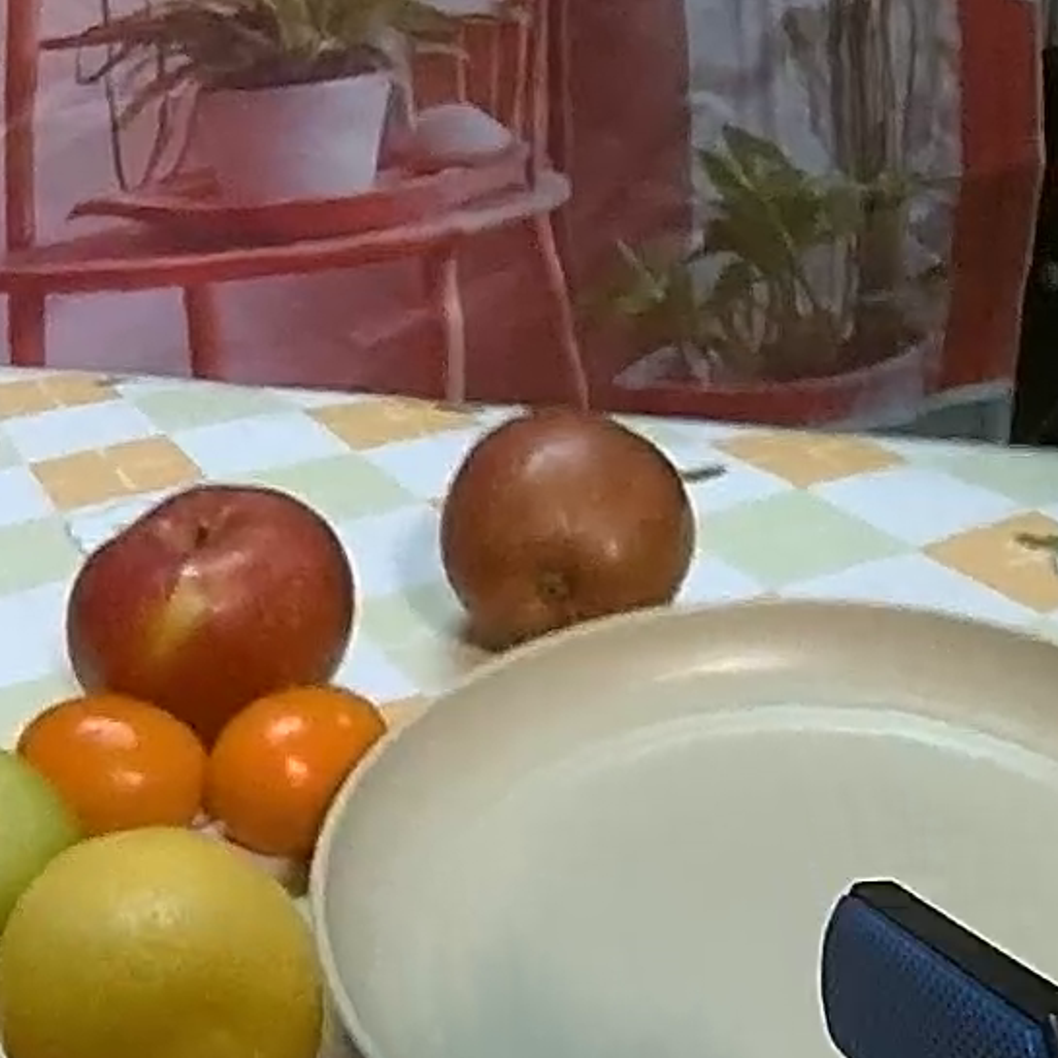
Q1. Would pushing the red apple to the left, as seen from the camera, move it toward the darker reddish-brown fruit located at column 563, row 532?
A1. No

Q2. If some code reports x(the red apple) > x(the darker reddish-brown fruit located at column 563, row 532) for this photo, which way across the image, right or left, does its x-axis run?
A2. Left

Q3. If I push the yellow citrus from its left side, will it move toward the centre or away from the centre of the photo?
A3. Toward the centre

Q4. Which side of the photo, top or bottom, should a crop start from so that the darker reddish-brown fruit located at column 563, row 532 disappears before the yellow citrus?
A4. Top

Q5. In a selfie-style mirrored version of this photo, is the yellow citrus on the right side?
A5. Yes

